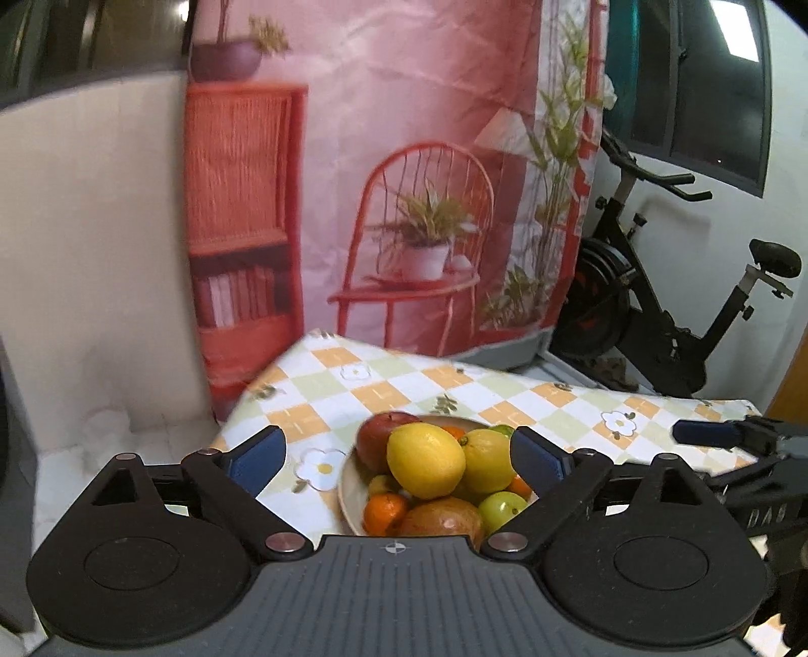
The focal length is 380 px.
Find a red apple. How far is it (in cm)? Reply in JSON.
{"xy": [374, 432], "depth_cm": 31.9}
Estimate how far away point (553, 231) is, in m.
1.144
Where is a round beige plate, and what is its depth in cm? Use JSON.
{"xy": [354, 477], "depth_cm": 32.2}
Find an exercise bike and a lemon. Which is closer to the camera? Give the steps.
Exercise bike: pixel (599, 318), depth ≈ 133.4 cm
Lemon: pixel (424, 457), depth ≈ 26.5 cm
Compare the depths: 26.5 < 133.4
Answer: lemon
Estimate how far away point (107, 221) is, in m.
0.672
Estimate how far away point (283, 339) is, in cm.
76.7
